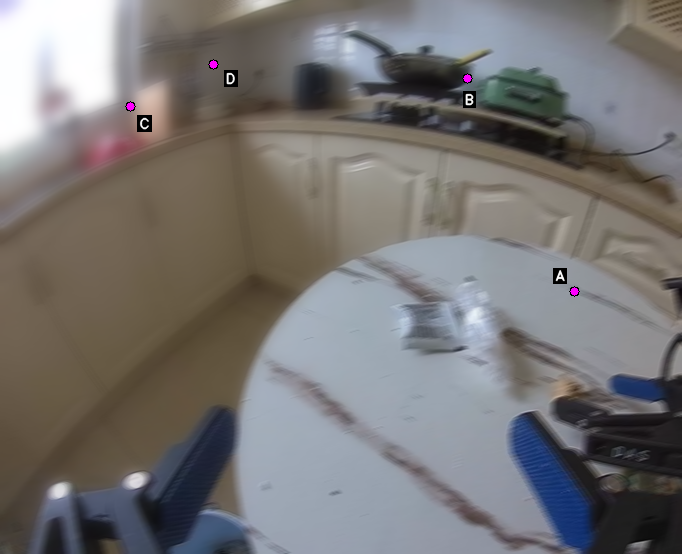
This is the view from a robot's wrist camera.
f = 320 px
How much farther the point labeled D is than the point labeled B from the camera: 523 mm.
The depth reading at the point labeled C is 1141 mm.
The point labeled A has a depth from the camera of 366 mm.
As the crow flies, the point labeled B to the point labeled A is 870 mm.
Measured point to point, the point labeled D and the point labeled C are 521 mm apart.
